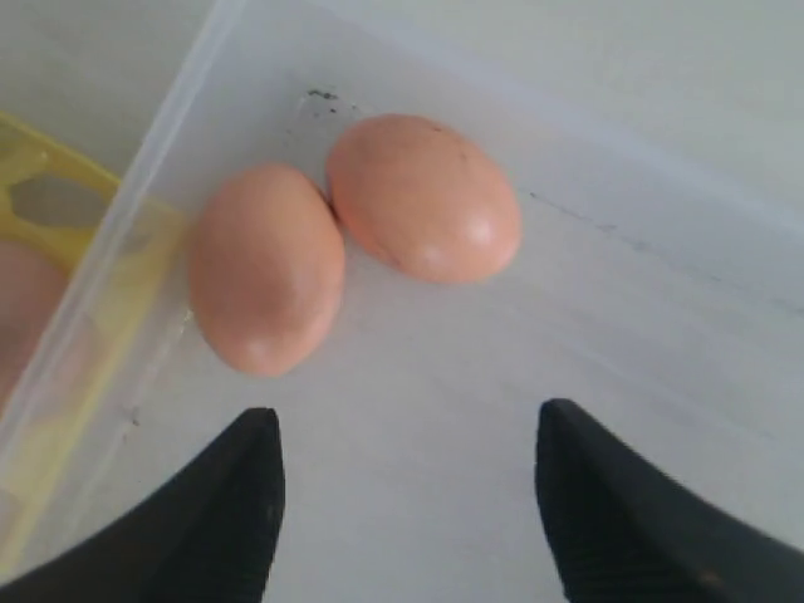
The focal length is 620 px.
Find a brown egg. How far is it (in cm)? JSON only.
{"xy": [266, 245], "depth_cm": 15.6}
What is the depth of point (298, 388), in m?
0.202
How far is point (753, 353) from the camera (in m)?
0.197
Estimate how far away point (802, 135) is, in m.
0.204
